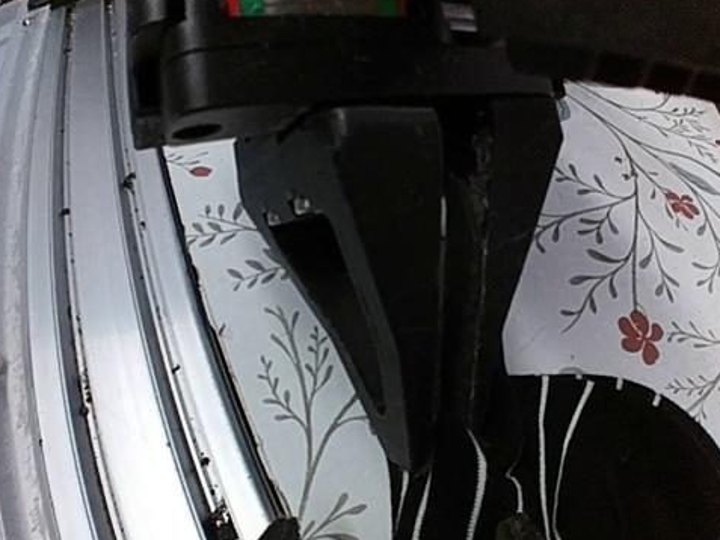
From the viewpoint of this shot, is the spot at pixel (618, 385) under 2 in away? no
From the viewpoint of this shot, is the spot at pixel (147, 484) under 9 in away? yes
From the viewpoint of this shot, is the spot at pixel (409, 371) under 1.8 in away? no
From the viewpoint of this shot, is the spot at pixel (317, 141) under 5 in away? yes
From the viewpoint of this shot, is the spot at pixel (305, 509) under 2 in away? no
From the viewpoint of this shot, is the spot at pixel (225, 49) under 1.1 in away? no
